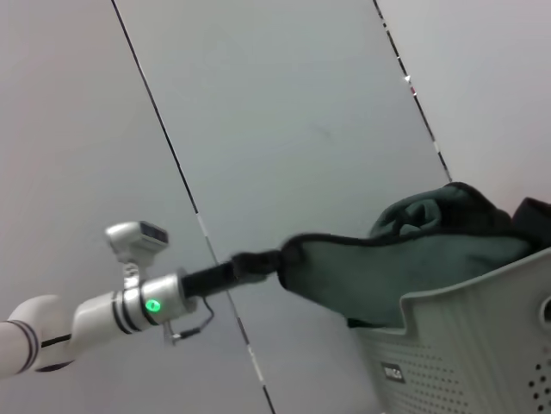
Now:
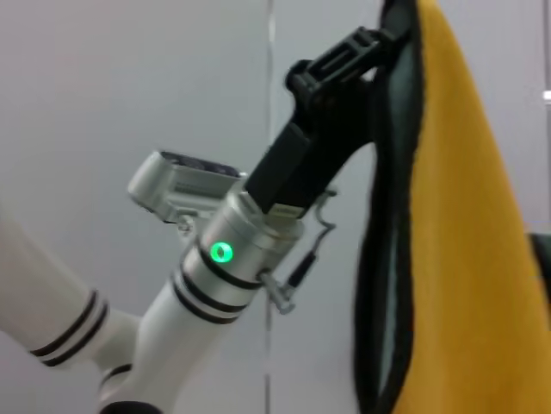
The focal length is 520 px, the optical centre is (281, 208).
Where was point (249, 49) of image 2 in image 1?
[148, 137]
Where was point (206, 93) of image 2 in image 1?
[126, 185]
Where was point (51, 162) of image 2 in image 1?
[23, 289]
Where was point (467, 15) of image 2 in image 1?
[313, 42]
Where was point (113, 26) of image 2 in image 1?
[31, 162]
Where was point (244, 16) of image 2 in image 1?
[133, 113]
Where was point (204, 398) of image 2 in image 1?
out of view
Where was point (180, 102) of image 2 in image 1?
[108, 200]
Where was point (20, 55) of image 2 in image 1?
out of view
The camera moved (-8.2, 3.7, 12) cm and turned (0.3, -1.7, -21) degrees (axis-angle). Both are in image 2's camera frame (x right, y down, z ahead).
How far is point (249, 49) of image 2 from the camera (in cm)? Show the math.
Match in image 1: (148, 137)
Lens distortion: small
Corrected for the turn = (148, 137) rotated by (-0.3, 1.7, 21) degrees = (198, 100)
Disparity in x = 198 - 249 = -51 px
Pixels from centre = 198 - 281 = -83 px
Depth = (focal length · move right - pixels from centre · move ahead) / disparity = (520 · (-8.2) - (-83) · 12) / (-51) = (-4264 - (-996)) / (-51) = -3268 / (-51) = 64.1 cm
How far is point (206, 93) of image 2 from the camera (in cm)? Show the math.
Match in image 1: (126, 185)
Lens distortion: small
Corrected for the turn = (126, 185) rotated by (-0.3, 1.7, 21) degrees = (160, 137)
Disparity in x = 160 - 206 = -46 px
Pixels from centre = 160 - 281 = -121 px
Depth = (focal length · move right - pixels from centre · move ahead) / disparity = (520 · (-8.2) - (-121) · 12) / (-46) = (-4264 - (-1452)) / (-46) = -2812 / (-46) = 61.1 cm
